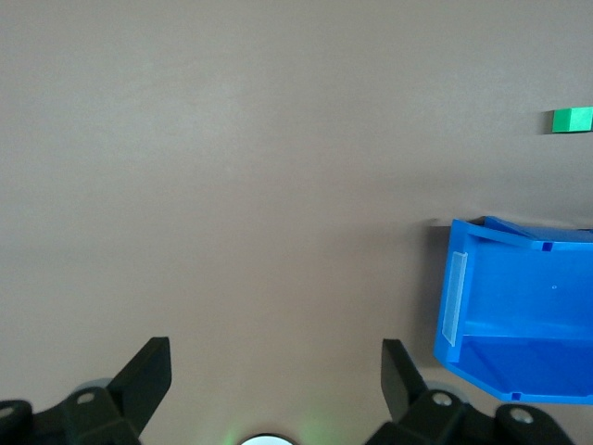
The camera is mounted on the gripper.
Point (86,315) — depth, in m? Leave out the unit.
0.649

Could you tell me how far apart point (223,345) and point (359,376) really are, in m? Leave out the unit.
0.256

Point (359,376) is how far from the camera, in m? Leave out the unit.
0.662

